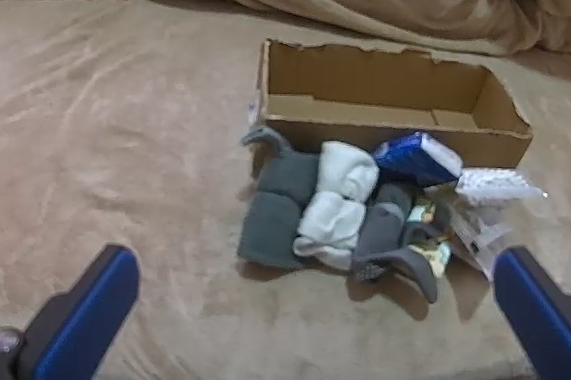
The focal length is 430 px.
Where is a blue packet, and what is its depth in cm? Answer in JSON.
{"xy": [419, 157], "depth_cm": 32.2}
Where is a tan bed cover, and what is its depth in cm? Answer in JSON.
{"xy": [59, 129], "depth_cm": 37.7}
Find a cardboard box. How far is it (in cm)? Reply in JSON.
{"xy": [364, 98], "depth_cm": 46.7}
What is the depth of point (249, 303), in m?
0.295
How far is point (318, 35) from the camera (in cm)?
57.9
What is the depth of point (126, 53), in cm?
48.7
